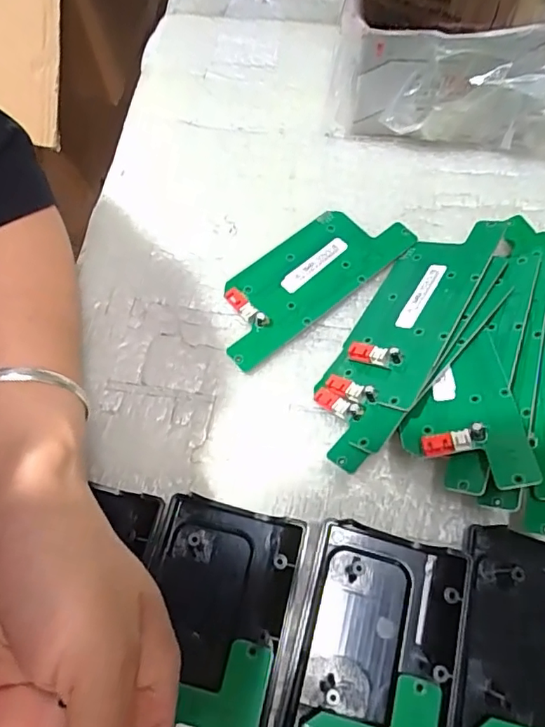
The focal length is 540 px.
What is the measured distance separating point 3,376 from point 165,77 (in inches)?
11.25

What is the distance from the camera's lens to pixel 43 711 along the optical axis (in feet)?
0.613

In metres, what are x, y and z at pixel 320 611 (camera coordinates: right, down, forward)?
(0.022, 0.115, 0.253)

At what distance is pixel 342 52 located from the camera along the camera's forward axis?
0.324m

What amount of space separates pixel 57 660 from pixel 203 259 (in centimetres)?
22.6

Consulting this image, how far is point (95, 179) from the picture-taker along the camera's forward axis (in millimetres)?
944

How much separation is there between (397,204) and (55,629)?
0.293 m

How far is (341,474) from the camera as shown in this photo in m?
0.277

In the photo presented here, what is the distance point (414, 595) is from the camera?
253mm

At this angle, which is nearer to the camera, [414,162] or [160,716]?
[160,716]

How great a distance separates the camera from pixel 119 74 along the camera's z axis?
818 millimetres

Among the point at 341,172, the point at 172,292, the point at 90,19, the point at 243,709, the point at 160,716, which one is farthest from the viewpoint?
the point at 90,19

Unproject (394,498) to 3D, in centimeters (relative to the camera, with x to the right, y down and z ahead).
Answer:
(6.2, 6.8, 27.4)

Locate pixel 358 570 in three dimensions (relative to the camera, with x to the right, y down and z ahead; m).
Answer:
(0.041, 0.098, 0.258)

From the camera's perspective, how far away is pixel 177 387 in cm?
29.9

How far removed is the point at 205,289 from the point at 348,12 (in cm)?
19.0

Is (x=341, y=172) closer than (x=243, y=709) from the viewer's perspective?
No

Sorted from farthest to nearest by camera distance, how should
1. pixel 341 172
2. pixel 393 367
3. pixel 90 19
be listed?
pixel 90 19 > pixel 341 172 > pixel 393 367

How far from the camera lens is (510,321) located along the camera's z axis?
0.280 meters

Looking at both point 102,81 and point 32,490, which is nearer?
point 32,490

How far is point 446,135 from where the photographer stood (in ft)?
1.164
